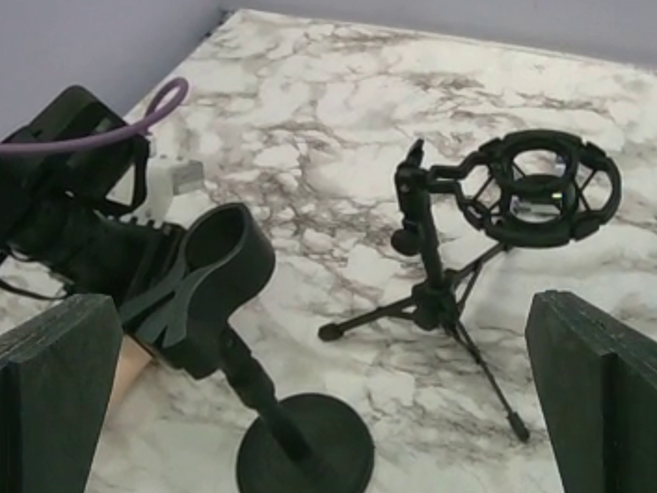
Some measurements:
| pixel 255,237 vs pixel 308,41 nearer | Pixel 255,237. |
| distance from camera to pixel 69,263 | 54.1cm. |
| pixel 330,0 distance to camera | 98.1cm. |
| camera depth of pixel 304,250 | 73.0cm. |
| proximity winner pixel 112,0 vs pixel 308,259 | Pixel 308,259. |
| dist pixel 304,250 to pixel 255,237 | 30.5cm. |
